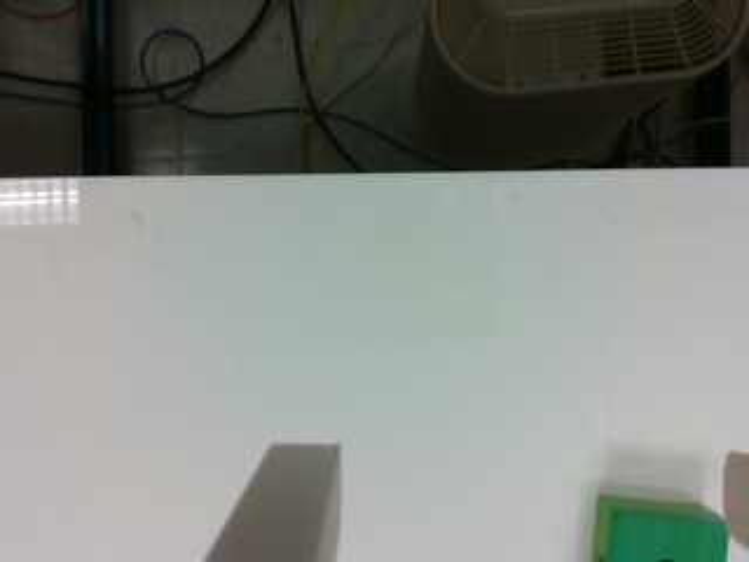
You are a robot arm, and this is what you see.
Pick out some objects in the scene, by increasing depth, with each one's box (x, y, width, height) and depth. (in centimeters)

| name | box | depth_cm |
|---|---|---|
| green wooden block | [592, 496, 138, 66] | 36.8 |
| black cable | [288, 0, 75, 173] | 123.2 |
| black cable | [0, 0, 272, 94] | 124.5 |
| black cable | [611, 119, 23, 50] | 124.8 |

